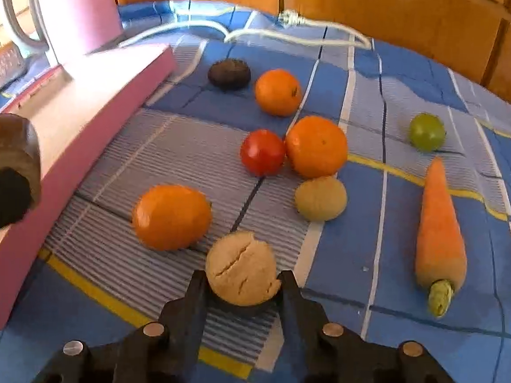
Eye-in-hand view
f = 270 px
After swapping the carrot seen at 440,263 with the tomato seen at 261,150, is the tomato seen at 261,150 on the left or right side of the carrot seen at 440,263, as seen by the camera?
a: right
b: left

a

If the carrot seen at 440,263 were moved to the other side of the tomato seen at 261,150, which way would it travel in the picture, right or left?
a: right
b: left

b

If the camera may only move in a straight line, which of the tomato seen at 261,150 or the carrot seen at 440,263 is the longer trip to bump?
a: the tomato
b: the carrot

a

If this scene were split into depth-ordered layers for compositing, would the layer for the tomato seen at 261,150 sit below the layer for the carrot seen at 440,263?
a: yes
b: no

a

